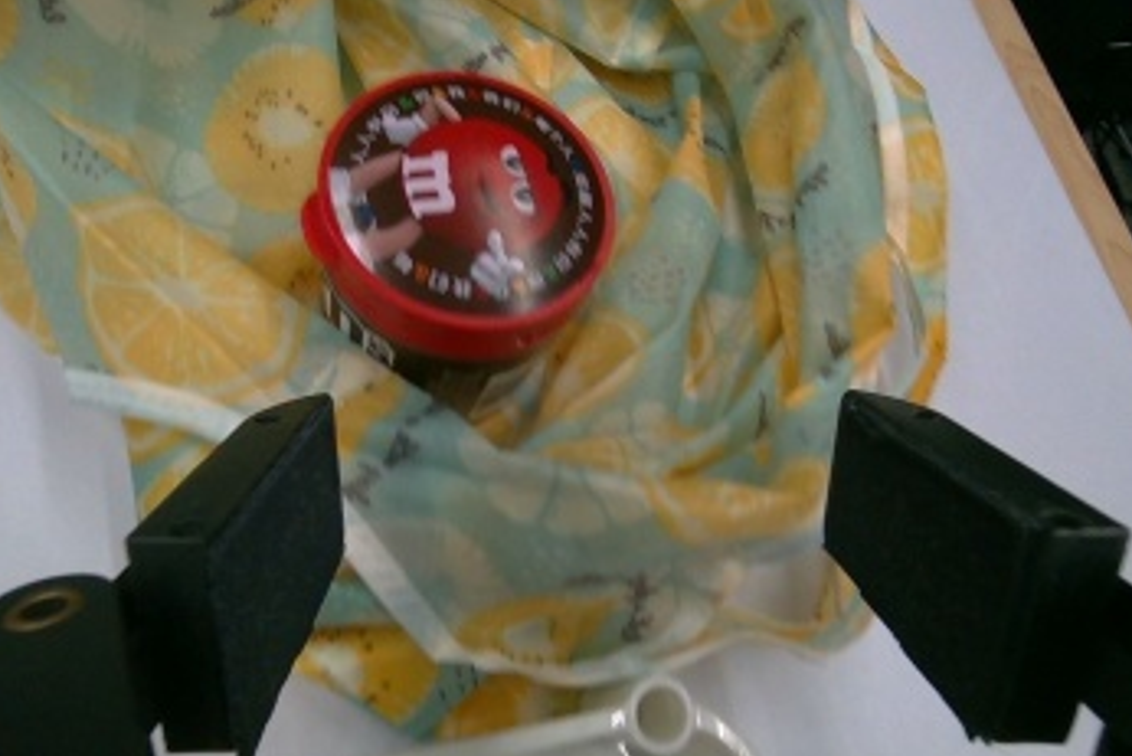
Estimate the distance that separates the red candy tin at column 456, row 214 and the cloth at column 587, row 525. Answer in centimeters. 7
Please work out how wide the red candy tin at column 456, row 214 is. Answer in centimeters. 6
